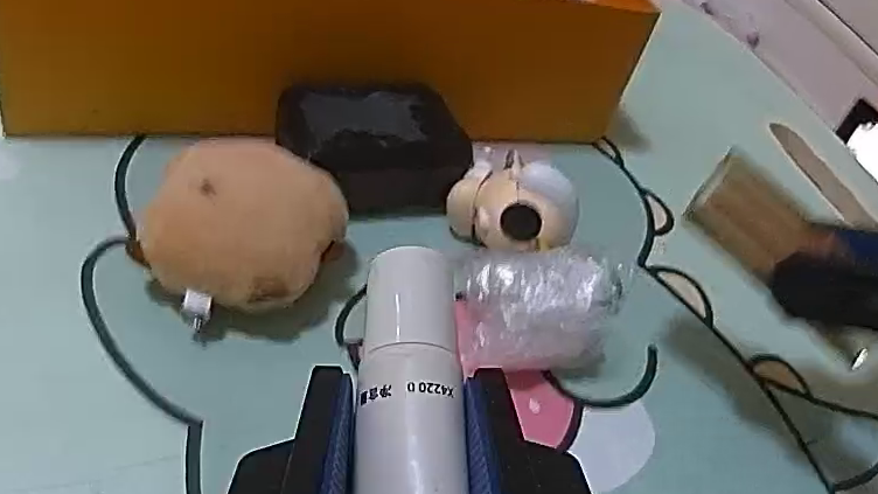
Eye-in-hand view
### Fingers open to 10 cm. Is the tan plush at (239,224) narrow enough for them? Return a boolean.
true

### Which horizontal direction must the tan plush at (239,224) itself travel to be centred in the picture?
right

